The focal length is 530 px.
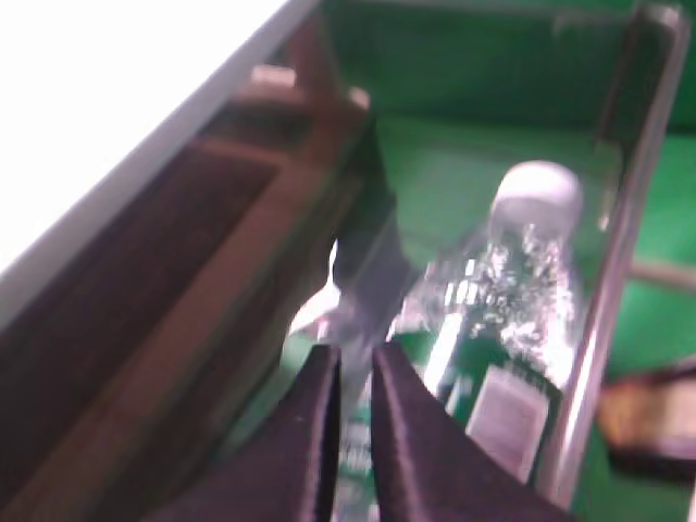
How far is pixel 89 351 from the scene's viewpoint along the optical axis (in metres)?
0.203

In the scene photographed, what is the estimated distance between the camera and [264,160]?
0.872 feet

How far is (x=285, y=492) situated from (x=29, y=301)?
0.137 meters

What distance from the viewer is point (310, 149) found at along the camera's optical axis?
28.9 cm

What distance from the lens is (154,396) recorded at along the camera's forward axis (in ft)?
0.757

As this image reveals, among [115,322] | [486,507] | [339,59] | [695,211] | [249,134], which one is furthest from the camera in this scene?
[695,211]

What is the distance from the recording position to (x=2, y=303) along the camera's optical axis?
0.160 metres

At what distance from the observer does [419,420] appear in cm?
8.5

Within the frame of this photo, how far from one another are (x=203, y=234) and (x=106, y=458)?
0.099 meters

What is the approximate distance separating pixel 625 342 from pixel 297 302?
0.845ft

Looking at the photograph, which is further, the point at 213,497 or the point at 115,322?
the point at 115,322

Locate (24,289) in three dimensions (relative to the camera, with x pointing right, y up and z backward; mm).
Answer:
(-99, -14, -165)

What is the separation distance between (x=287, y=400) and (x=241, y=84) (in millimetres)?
161

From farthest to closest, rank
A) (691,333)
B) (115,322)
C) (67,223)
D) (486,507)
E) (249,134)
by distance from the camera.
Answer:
(691,333) > (249,134) > (115,322) > (67,223) > (486,507)

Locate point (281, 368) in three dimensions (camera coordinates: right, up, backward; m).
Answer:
(-0.037, -0.070, -0.299)

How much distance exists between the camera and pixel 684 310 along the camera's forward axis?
0.407 m

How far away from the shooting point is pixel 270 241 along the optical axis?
10.67 inches

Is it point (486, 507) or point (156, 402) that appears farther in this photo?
point (156, 402)

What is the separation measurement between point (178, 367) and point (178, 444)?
0.137 ft

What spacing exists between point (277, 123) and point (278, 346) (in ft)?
0.393

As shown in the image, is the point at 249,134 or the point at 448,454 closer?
the point at 448,454

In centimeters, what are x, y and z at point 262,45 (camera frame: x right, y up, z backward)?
(-3.6, 8.3, -22.6)

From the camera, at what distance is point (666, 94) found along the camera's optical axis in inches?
8.34
